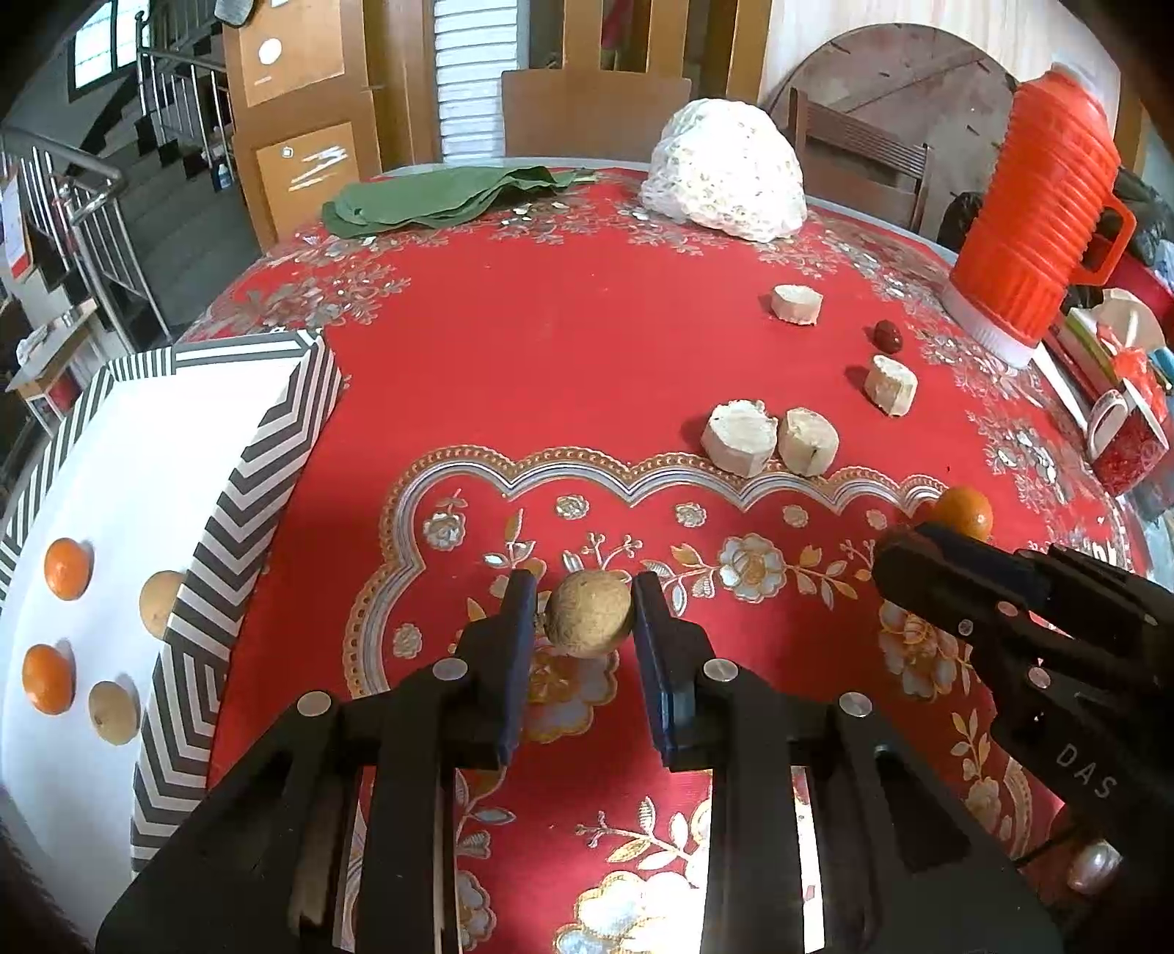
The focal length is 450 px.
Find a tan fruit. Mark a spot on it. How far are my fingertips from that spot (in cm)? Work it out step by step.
Where the fingertips would meet: at (580, 597), depth ~ 13.1 cm
Tan fruit: at (591, 615), depth ~ 10.4 cm
Ahead = object depth - fingertip depth = 10.4 - 13.1 = -2.7 cm
Right of the fingertips ~ 0.3 cm
Down from the fingertips ~ -0.2 cm
Distance = sqrt(ahead**2 + right**2 + down**2) = sqrt((-2.7)**2 + 0.3**2 + (-0.2)**2) = 2.7 cm
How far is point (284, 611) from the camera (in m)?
0.135
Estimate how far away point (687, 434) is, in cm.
19.3
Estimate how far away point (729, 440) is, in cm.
16.9
